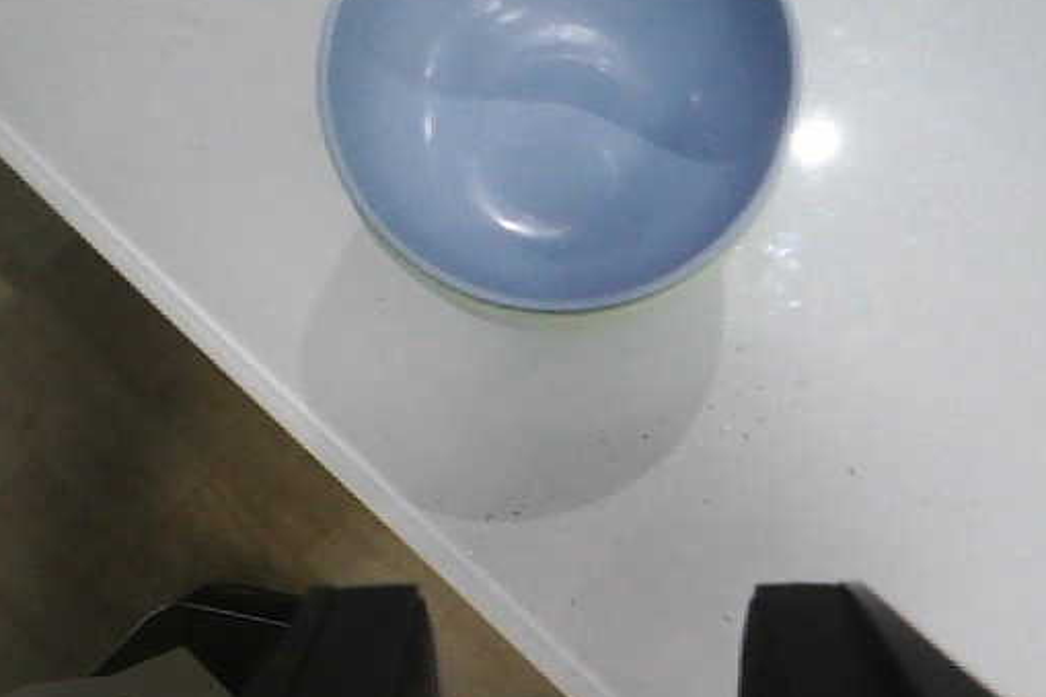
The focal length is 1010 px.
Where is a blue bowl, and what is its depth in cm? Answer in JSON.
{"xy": [555, 95], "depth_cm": 34.2}
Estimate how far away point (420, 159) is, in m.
0.324
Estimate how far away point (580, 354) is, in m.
0.340
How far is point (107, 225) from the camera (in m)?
0.362
